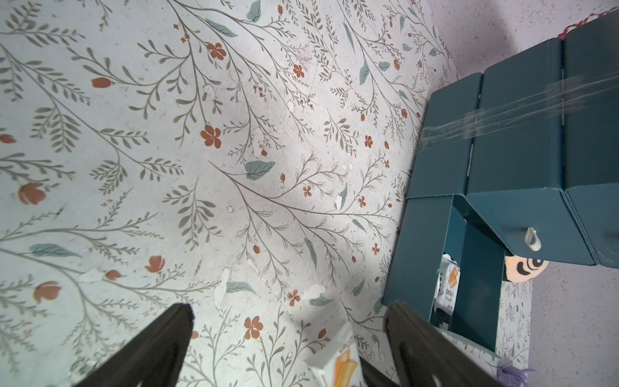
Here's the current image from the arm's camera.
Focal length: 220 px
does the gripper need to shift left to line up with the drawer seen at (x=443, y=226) no
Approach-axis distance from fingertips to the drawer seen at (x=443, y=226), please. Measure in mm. 151
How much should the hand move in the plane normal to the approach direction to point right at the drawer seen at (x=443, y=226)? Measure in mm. right 179; down 63
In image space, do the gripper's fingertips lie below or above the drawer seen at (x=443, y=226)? below
